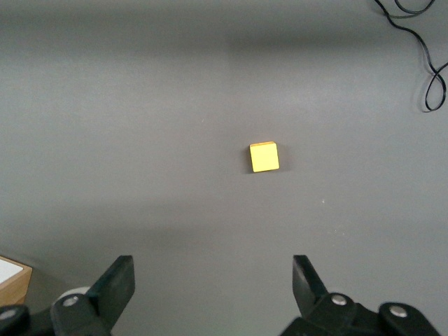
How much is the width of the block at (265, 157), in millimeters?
55 millimeters
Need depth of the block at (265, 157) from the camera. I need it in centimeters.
52 centimeters
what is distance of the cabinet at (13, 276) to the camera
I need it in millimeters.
606 millimeters
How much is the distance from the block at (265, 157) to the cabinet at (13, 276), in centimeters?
62 centimeters
